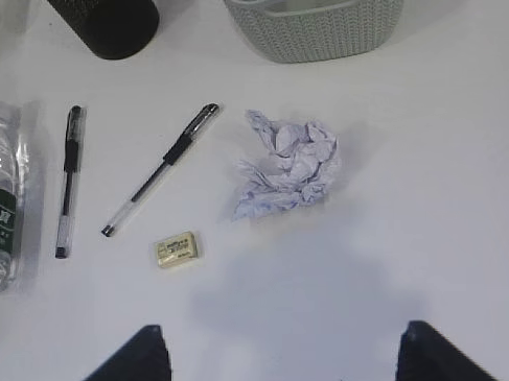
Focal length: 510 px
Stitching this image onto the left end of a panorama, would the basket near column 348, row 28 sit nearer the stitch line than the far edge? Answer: Yes.
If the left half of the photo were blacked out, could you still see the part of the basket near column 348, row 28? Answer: Yes.
